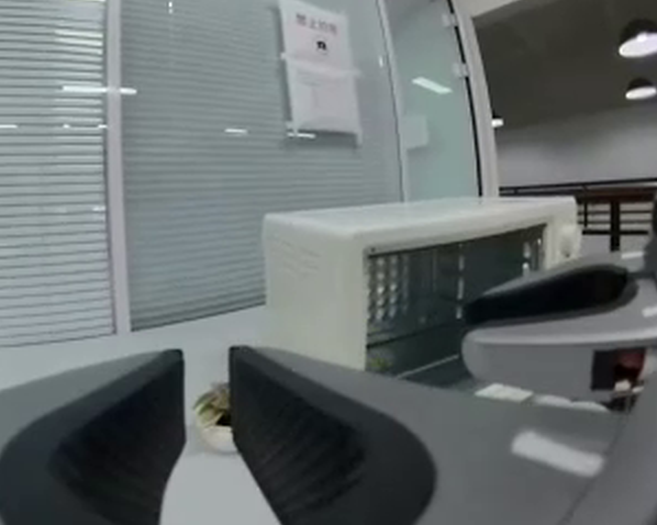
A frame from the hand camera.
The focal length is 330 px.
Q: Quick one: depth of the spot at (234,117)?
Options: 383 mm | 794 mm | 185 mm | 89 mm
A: 794 mm
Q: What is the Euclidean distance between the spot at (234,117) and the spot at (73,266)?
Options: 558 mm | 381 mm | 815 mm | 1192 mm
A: 558 mm
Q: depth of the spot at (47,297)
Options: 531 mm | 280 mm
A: 531 mm
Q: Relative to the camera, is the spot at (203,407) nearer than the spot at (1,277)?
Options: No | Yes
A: Yes
